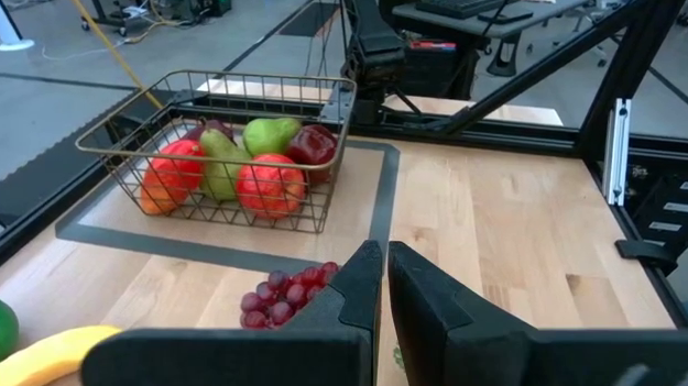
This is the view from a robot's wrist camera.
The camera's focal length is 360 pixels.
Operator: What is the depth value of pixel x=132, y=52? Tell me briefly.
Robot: It's roughly 3.52 m from the lens.
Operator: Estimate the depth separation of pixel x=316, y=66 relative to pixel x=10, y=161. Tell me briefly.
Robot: It's 1.18 m deeper.
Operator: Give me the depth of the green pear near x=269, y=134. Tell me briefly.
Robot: About 0.49 m from the camera.
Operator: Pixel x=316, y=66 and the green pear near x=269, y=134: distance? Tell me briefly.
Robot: The distance is about 2.96 m.
